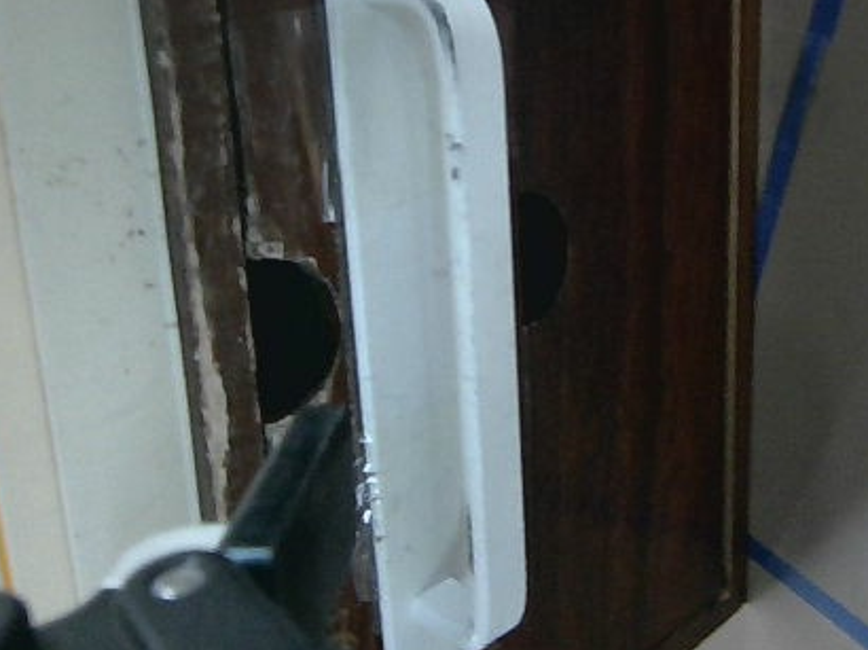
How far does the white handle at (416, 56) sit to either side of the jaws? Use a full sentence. Seen from the wrist camera, the white handle is offset from the fingertips by 1.8 inches left.
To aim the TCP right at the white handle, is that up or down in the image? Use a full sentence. Pointing the TCP at the white handle means moving it in the image up.
